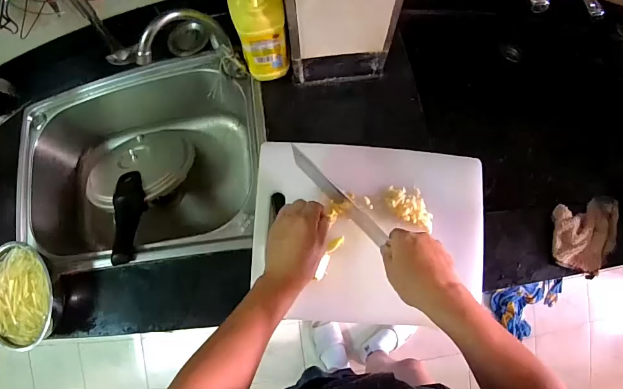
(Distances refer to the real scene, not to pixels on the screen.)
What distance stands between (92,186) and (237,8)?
1.571ft

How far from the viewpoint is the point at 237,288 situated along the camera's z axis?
1.892 ft

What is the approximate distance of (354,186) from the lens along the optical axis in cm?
60.6

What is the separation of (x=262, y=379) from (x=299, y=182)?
2.141 feet

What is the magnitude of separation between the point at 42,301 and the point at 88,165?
371 millimetres

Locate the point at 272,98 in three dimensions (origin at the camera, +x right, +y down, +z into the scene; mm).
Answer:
(-67, -171, 682)

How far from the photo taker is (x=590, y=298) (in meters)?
1.182

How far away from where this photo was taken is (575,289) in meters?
1.202

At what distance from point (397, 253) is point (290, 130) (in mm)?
346

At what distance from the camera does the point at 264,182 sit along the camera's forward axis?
612mm

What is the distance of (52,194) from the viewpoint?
74.0cm

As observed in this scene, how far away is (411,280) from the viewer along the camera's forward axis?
0.412 m

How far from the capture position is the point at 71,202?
2.508 feet

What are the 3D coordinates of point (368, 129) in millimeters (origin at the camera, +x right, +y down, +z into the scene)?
(103, -118, 696)

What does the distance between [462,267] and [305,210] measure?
10.24 inches

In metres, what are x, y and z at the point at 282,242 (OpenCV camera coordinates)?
(-0.037, 0.061, 0.493)

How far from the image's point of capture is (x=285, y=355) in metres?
1.192
